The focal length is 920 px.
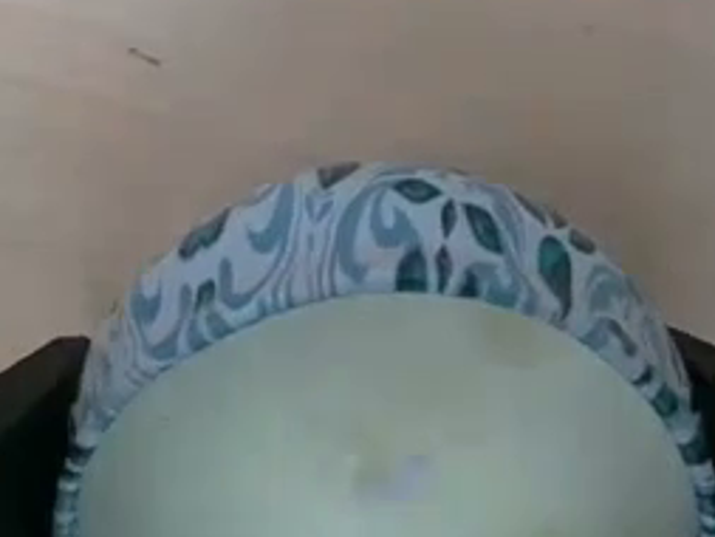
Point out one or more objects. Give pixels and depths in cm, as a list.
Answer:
- held tin [388,450]: 8.6 cm

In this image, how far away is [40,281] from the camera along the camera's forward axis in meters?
0.11

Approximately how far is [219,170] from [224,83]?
10 mm

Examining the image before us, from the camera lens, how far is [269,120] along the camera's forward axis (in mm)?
101

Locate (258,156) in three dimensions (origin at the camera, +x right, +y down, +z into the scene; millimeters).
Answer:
(-11, -13, 103)

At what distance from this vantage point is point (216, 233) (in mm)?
80

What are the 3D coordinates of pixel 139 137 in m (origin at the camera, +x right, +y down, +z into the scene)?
(-0.025, -0.015, 0.102)

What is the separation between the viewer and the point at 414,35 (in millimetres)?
97

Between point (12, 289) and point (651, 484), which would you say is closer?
point (651, 484)

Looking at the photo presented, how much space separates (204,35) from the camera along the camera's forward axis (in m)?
0.10

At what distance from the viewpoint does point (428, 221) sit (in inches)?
2.95

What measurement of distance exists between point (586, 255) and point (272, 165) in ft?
0.13

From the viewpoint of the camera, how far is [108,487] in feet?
0.28

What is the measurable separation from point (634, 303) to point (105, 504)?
51 mm

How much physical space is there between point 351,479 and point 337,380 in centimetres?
1.0

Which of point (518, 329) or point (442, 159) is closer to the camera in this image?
point (518, 329)

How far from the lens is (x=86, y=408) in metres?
0.08
